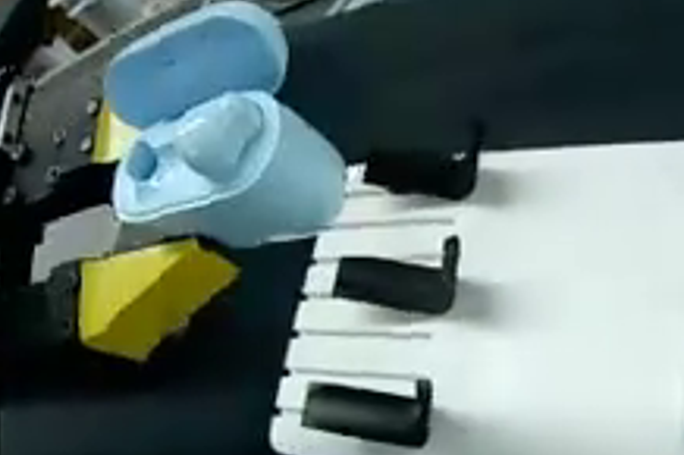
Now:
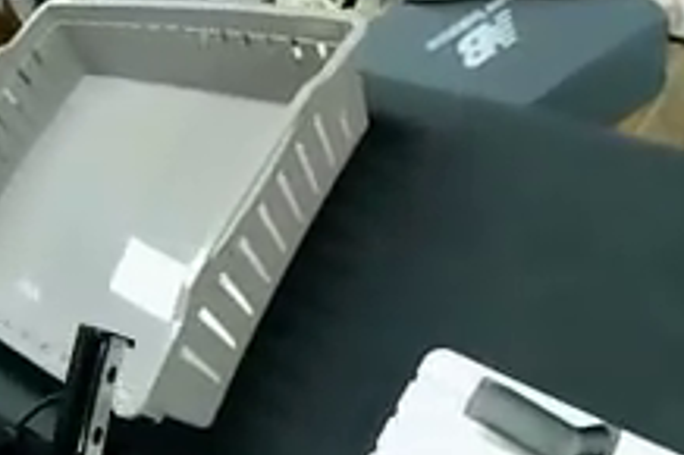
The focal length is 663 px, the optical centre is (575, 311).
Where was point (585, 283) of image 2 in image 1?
[451, 78]
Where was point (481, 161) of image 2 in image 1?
[348, 47]
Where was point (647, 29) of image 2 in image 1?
out of view
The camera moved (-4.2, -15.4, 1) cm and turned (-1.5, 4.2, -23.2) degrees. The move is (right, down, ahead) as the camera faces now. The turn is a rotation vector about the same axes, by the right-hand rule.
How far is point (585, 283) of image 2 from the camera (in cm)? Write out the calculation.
Match in image 1: (451, 78)
Lens distortion: too large to triangulate
Depth ~ 34.7 cm
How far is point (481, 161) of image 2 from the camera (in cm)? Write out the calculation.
Match in image 1: (348, 47)
Lens distortion: too large to triangulate
Depth ~ 38.3 cm
